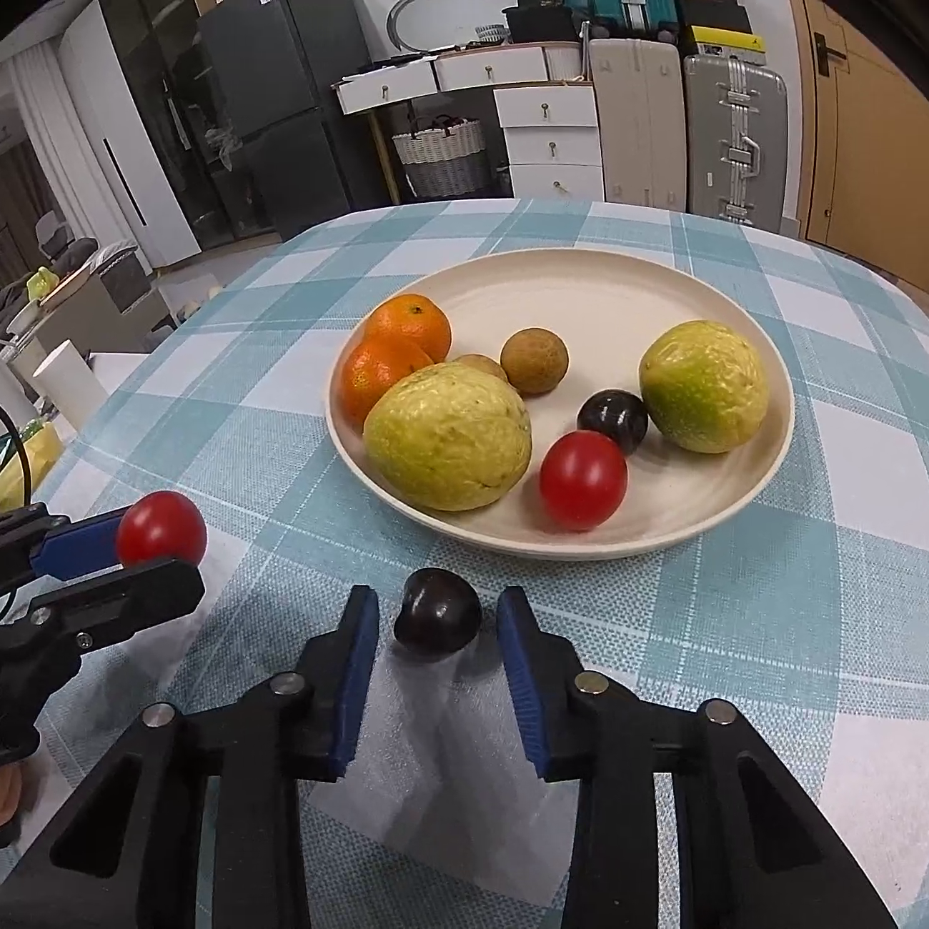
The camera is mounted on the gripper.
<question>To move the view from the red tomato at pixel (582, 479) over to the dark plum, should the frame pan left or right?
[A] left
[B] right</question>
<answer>A</answer>
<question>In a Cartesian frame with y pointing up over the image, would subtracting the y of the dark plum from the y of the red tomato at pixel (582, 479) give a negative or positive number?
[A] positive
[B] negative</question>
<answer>A</answer>
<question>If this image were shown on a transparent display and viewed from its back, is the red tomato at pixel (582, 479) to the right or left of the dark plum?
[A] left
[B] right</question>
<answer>A</answer>
